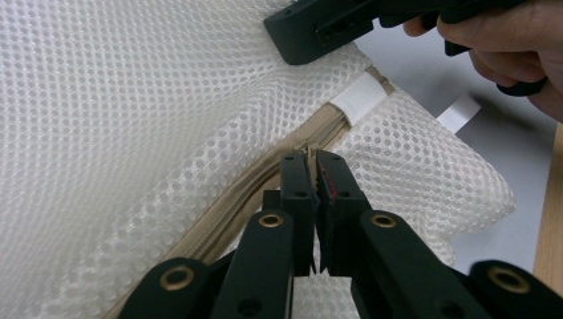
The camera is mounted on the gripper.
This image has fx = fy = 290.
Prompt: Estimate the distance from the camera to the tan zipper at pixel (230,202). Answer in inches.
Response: About 4.0in

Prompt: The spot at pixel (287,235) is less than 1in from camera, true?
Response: No

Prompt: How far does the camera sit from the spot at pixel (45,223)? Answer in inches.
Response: About 4.0in

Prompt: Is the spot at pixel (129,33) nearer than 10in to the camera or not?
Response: Yes

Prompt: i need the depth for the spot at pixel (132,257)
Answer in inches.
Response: About 3.5in

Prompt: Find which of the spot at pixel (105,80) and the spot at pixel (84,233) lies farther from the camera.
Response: The spot at pixel (105,80)

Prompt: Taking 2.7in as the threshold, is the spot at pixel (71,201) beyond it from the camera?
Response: Yes

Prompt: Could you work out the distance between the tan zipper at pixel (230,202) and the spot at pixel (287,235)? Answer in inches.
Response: About 1.6in

